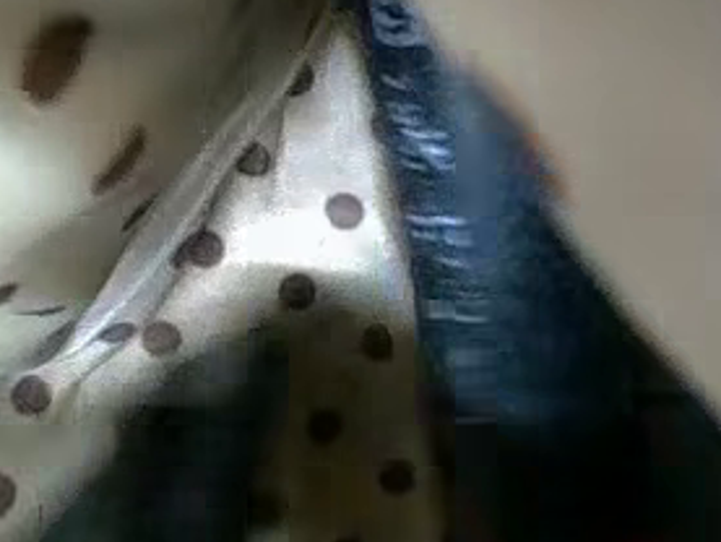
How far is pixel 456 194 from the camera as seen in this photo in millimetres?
83

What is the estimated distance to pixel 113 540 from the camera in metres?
0.072

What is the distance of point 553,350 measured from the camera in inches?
3.36

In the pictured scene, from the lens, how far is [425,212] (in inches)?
3.38

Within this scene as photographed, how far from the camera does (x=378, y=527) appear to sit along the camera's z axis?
109mm

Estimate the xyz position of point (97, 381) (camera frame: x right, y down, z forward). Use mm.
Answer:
(-26, 11, 100)

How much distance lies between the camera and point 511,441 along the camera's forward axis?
0.089 m

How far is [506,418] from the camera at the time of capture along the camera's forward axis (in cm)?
8.8

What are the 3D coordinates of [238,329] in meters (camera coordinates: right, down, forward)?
(-0.012, 0.006, 0.104)

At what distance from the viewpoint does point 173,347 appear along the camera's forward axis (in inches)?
4.03
